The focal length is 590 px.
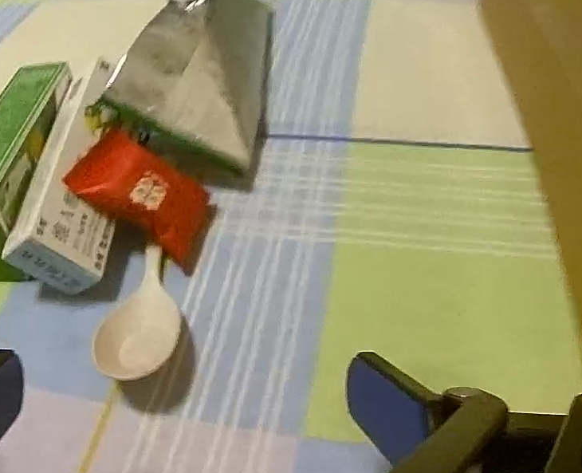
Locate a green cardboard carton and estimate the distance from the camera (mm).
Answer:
(5, 168), 243 mm

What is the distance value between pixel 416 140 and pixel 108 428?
0.716 feet

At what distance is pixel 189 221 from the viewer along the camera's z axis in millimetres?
272

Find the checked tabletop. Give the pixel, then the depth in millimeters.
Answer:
(386, 238), 279 millimeters

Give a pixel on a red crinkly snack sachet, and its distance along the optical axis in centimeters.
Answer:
[140,199], 25.6 centimeters

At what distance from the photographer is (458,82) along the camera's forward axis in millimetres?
360

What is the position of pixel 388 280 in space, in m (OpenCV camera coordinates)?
(0.043, 0.019, 0.262)

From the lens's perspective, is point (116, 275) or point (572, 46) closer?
point (572, 46)

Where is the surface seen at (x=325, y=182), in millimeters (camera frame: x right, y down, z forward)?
(18, -28, 306)

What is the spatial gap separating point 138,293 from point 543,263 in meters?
0.186

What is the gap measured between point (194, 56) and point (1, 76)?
191 millimetres

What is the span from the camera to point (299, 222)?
288 mm

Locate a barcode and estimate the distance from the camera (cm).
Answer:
(67,199), 24.8 cm

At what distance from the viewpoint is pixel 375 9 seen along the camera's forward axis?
16.78 inches

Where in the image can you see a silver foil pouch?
(198, 79)

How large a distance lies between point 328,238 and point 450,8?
9.86 inches

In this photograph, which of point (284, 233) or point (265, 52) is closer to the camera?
point (284, 233)

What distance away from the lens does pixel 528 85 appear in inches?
12.16

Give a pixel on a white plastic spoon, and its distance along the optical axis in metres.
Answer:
[140, 336], 0.233 metres

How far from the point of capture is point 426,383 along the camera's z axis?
227 mm

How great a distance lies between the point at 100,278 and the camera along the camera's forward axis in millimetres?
267

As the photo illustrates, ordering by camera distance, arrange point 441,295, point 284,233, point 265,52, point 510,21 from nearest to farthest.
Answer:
point 441,295 < point 284,233 < point 510,21 < point 265,52

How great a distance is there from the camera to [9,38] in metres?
0.436
